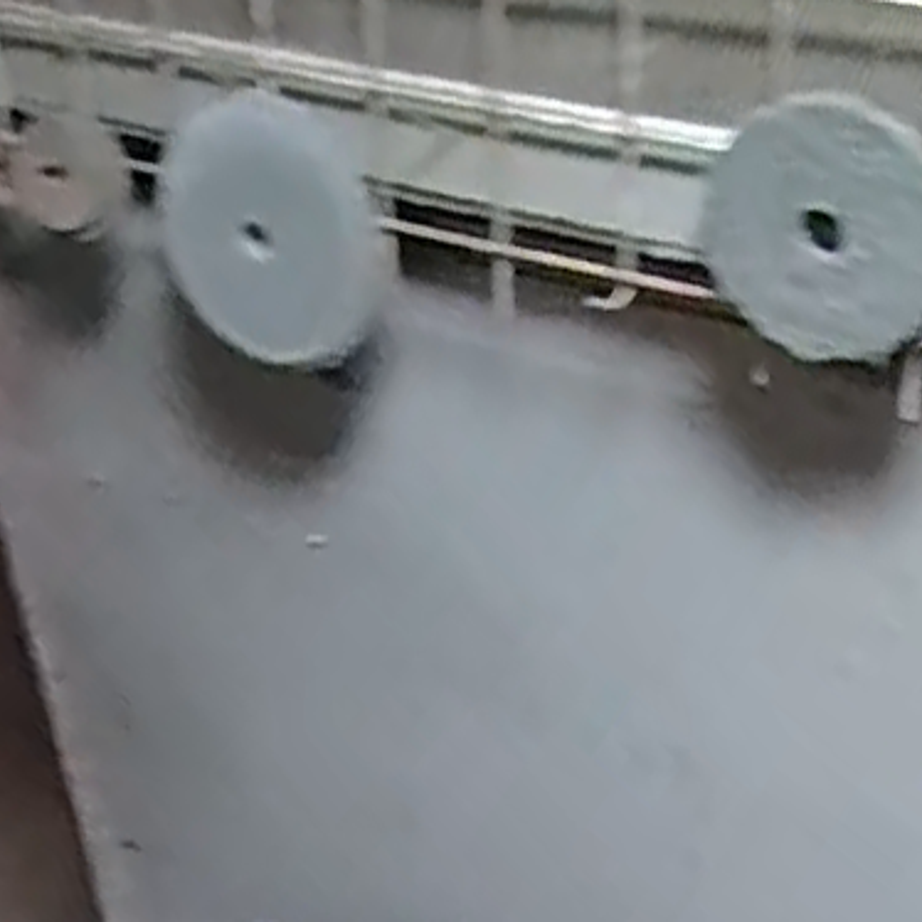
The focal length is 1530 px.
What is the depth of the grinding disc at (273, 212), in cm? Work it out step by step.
Edge pixels: (273, 94), (273, 367)
True size ≈ 11.3 cm
Apparent size = 367 - 94 = 273 px
Distance from the camera = focal length · true size / apparent size = 1530 · 11.3 / 273 = 63.3 cm
